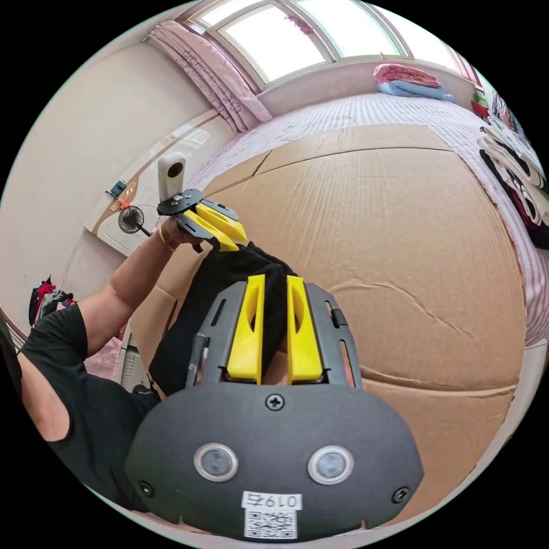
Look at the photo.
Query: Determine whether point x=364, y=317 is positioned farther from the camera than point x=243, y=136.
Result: no
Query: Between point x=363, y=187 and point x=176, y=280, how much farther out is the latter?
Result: around 25.6 cm
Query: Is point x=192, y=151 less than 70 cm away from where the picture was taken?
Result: no
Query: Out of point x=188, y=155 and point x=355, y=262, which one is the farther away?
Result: point x=188, y=155
